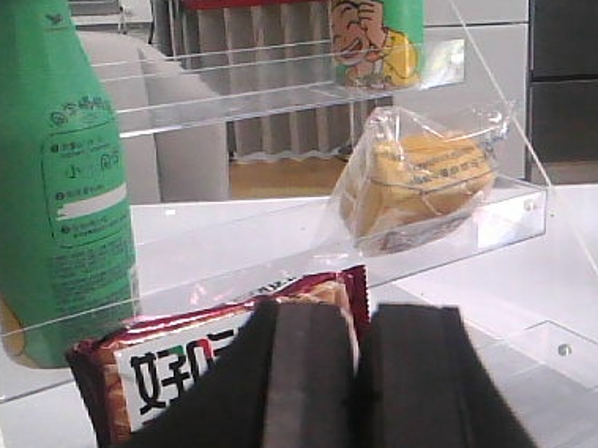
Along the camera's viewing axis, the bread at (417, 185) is 43 centimeters out.
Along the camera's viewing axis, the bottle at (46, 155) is 34 centimeters out.
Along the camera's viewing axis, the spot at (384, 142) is 44 centimeters out.
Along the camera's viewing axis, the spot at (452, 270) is 71 centimeters out.
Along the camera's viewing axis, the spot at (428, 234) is 45 centimeters out.
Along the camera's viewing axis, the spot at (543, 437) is 46 centimeters out.
